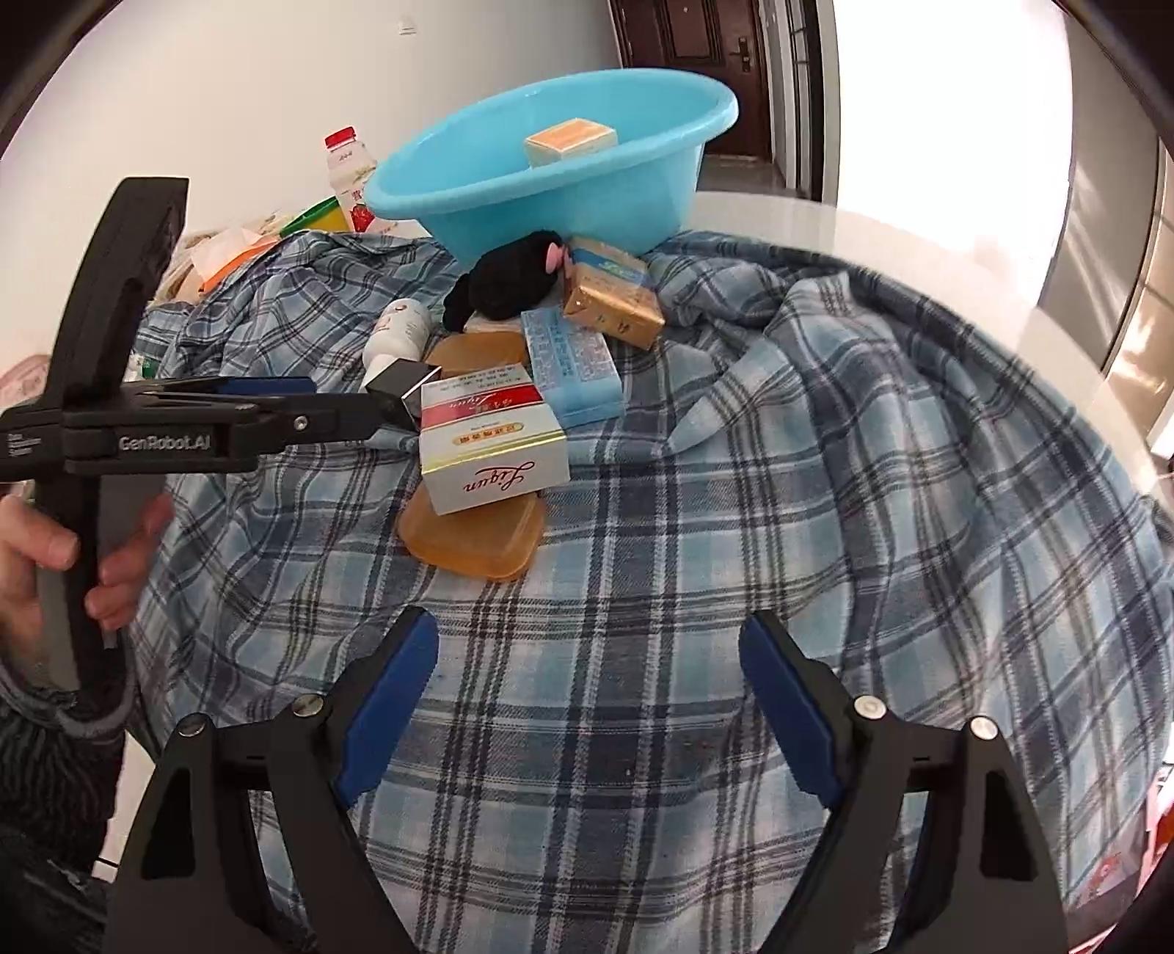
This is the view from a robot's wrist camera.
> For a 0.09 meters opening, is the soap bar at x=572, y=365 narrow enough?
Yes
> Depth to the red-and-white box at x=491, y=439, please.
0.166 meters
